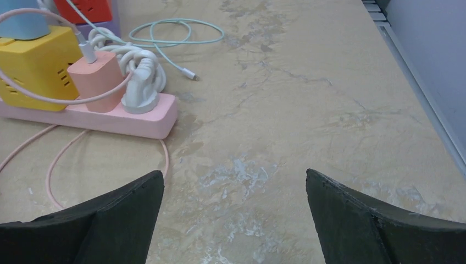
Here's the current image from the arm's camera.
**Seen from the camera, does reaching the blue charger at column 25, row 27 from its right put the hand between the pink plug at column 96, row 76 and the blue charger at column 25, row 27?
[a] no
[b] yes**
[b]

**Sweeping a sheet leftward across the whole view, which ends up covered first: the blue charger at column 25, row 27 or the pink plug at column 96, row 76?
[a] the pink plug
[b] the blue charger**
[a]

